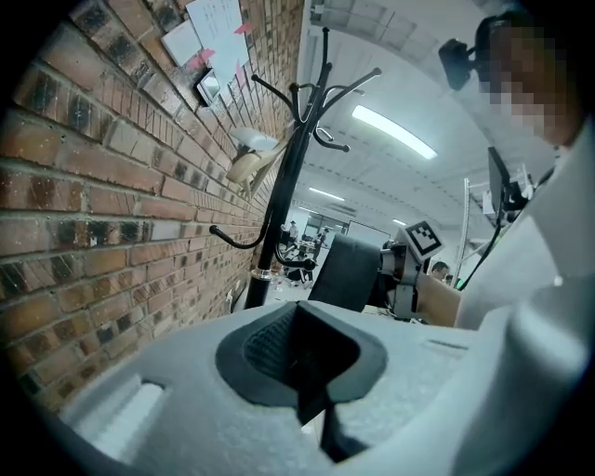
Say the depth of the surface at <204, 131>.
0.335 m.

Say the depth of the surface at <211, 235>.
0.613 m.

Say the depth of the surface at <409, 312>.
0.165 m.

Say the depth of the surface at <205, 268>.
0.629 m.

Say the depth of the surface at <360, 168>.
2.940 m.

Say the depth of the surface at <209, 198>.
0.510 m.

